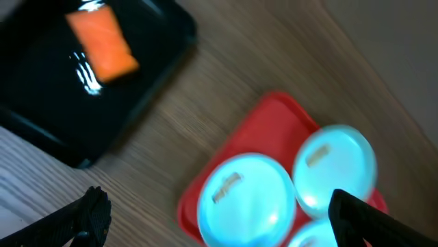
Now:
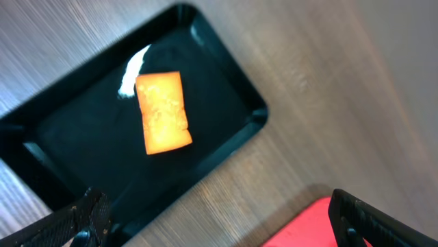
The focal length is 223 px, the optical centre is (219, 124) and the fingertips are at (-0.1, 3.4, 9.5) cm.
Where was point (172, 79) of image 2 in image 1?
[104, 12]
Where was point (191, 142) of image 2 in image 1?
[138, 66]
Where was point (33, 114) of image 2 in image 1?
out of view
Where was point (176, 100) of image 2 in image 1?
[113, 30]
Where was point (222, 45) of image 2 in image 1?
out of view
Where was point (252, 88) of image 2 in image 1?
[175, 3]
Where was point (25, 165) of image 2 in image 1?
out of view
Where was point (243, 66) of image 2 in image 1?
out of view
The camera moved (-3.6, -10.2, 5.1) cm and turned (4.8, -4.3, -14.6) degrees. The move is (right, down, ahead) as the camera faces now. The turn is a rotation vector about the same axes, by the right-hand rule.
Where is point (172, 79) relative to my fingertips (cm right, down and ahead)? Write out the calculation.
Match in image 1: (104, 12)
Lens distortion: small
Corrected for the turn = (104, 12) rotated by (-4.8, 4.3, 14.6) degrees = (155, 16)
Disparity in y = 16 − 79 = -63 px
Pixels from centre = 16 − 124 = -108 px
Depth = (focal length × move down − pixels from centre × move ahead) / disparity = (223 × (-10.2) − (-108) × 5.1) / (-63) = (-2274.6 − (-550.8)) / (-63) = -1723.8 / (-63) = 27.4 cm
Right of the camera = (x − centre x) × depth / focal length = (172 − 219) × 27.4 / 223 = -5.8 cm
Down from the camera = (y − centre y) × depth / focal length = (79 − 124) × 27.4 / 223 = -5.5 cm
From the fingertips = (right, down, depth) − fingertips = (-5.8, -5.5, 27.4) − (-0.1, 3.4, 9.5) = (-5.7, -8.9, 17.9) cm
Between the fingers? no
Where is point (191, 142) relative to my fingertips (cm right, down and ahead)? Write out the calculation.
Match in image 1: (138, 66)
Lens distortion: small
Corrected for the turn = (138, 66) rotated by (-4.8, 4.3, 14.6) degrees = (172, 71)
Disparity in y = 71 − 142 = -71 px
Pixels from centre = 71 − 124 = -53 px
Depth = (focal length × move down − pixels from centre × move ahead) / disparity = (223 × (-10.2) − (-53) × 5.1) / (-71) = (-2274.6 − (-270.3)) / (-71) = -2004.3 / (-71) = 28.2 cm
Right of the camera = (x − centre x) × depth / focal length = (191 − 219) × 28.2 / 223 = -3.5 cm
Down from the camera = (y − centre y) × depth / focal length = (142 − 124) × 28.2 / 223 = 2.3 cm
From the fingertips = (right, down, depth) − fingertips = (-3.5, 2.3, 28.2) − (-0.1, 3.4, 9.5) = (-3.4, -1.1, 18.7) cm
Between the fingers? no
